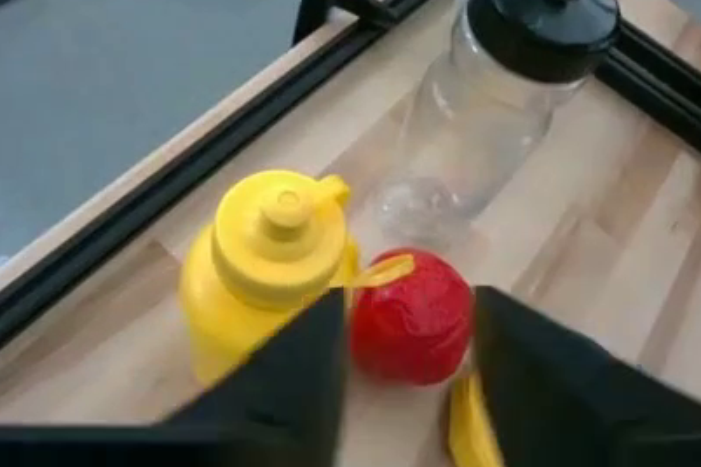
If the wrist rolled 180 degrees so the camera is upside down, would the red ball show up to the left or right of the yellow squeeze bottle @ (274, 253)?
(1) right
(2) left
2
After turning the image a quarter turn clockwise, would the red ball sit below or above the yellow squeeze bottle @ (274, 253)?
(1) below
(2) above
1
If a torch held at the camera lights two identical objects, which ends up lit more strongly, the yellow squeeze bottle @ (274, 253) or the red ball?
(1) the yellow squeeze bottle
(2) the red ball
1
